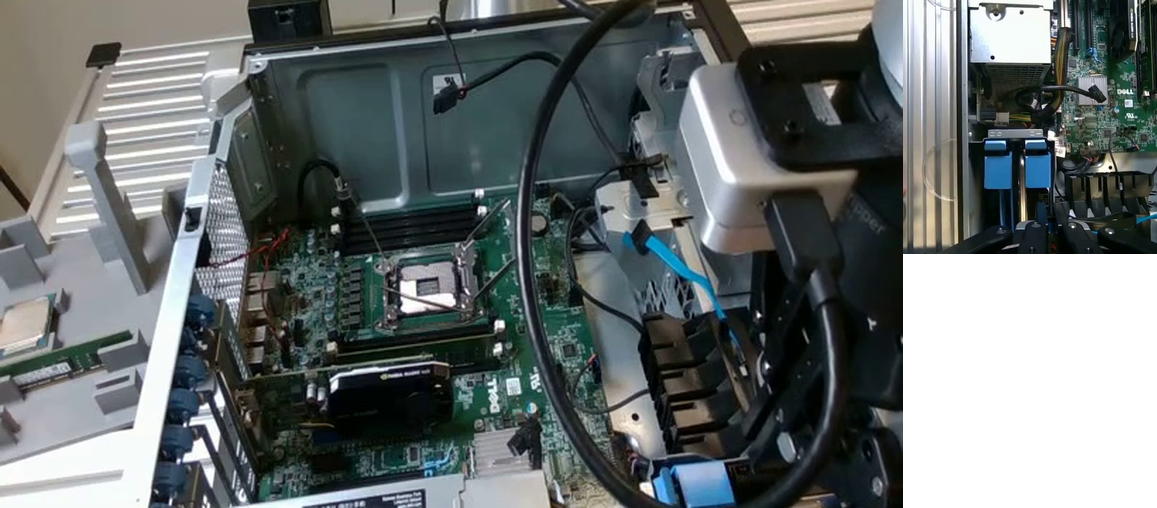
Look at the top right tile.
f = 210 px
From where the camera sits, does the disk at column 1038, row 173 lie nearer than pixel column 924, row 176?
Yep.
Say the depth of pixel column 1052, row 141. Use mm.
174
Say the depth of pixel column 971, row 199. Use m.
0.163
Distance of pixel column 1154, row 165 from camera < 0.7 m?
Yep.
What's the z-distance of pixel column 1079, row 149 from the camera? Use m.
0.315
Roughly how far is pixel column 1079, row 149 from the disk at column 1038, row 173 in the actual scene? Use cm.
15.8
